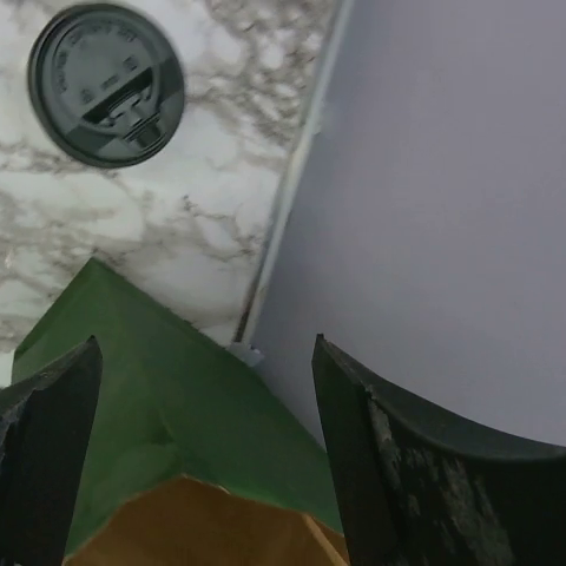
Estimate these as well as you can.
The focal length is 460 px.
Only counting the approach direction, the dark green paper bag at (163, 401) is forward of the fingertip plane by 0.9 inches.
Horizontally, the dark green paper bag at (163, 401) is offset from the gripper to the left.
